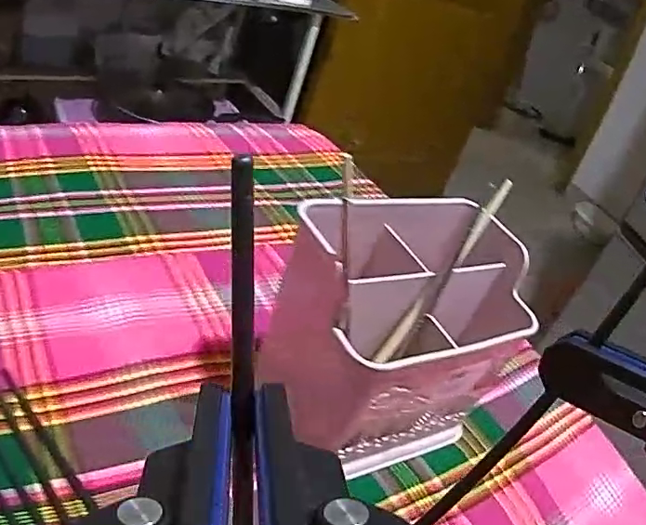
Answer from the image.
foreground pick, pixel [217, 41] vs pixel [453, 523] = Pixel [453, 523]
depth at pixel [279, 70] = 160 cm
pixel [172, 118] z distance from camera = 139 cm
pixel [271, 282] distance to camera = 47 cm
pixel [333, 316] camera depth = 28 cm
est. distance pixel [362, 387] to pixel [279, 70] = 146 cm
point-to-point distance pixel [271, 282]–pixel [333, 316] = 19 cm
